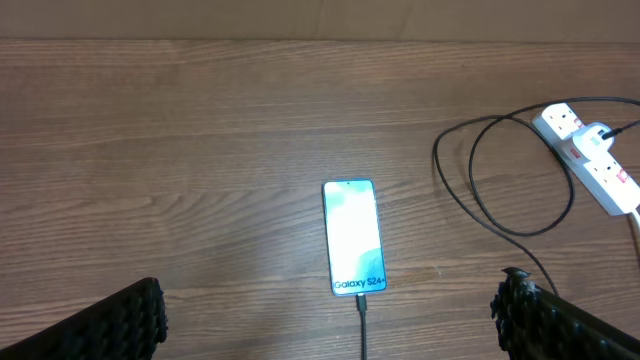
In 3D, how far are the fingertips from the phone? Reply in plain English.

36.5 centimeters, roughly.

